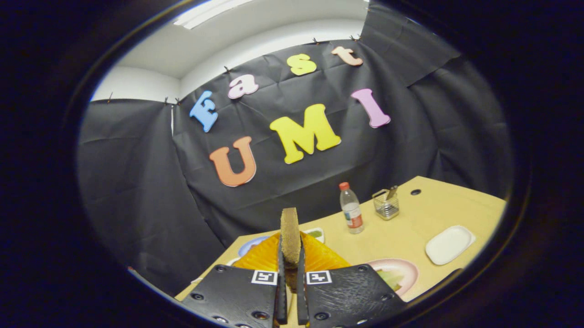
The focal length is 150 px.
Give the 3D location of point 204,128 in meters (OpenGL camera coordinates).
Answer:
(-0.693, 0.329, -0.913)

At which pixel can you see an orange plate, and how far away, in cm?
(319, 258), 8.7 cm

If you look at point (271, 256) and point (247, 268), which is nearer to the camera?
point (247, 268)

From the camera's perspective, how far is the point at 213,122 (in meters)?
0.908

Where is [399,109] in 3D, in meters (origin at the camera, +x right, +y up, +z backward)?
(0.733, 0.461, -0.766)

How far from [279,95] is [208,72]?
0.903 m

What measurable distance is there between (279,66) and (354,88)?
0.580 m

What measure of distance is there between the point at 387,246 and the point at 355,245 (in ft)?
0.382

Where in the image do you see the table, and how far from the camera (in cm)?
(401,236), 32.0 cm

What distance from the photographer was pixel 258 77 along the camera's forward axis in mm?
873

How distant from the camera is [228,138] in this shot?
2.977 feet

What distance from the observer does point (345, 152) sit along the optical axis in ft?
2.791

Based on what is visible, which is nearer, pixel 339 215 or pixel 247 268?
pixel 247 268

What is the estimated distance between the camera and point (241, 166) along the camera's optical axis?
89.2 cm

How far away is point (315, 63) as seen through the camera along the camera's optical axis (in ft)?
2.734

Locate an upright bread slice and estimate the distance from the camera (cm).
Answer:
[290,234], 11.6 cm

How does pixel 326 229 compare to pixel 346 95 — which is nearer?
pixel 326 229

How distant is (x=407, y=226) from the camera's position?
354 mm

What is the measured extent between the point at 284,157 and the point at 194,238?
882mm

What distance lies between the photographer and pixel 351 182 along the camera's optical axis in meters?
0.846
